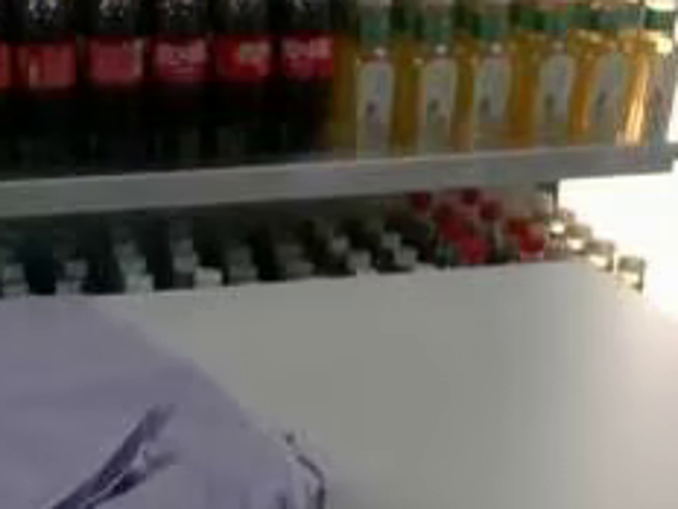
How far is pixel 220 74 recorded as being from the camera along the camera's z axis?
108.1 cm

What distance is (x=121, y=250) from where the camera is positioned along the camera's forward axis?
1207mm

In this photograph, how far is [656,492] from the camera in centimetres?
38.8

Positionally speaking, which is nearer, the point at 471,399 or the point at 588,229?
the point at 471,399

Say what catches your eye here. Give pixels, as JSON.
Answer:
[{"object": "cloth", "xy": [217, 475]}]

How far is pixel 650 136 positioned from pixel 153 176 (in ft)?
2.04

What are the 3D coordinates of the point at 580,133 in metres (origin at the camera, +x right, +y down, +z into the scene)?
(0.290, -0.144, 1.229)

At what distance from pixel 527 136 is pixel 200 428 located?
88.9 centimetres

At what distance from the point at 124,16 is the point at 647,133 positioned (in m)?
0.66

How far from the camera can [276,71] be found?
110.5cm

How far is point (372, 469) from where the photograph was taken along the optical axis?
39.4 cm

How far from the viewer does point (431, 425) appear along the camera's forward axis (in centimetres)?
43.1

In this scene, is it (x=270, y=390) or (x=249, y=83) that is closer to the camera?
(x=270, y=390)

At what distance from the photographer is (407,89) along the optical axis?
3.754ft

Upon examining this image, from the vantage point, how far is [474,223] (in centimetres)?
130.8

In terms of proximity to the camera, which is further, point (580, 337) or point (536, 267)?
point (536, 267)

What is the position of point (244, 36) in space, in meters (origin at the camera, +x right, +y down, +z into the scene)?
(-0.106, -0.234, 1.074)

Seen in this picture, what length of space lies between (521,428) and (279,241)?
917mm
